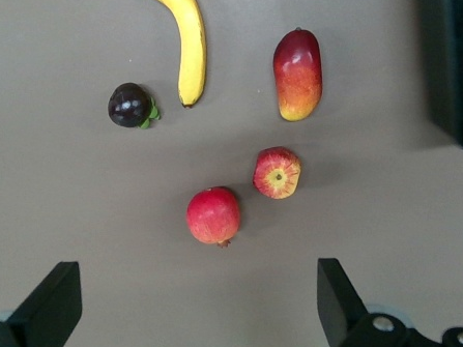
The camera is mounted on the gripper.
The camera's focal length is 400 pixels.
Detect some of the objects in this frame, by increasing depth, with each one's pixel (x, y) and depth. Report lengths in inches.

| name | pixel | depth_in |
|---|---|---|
| red mango | [297, 71] | 20.1 |
| red apple | [277, 173] | 21.1 |
| red pomegranate | [213, 214] | 21.8 |

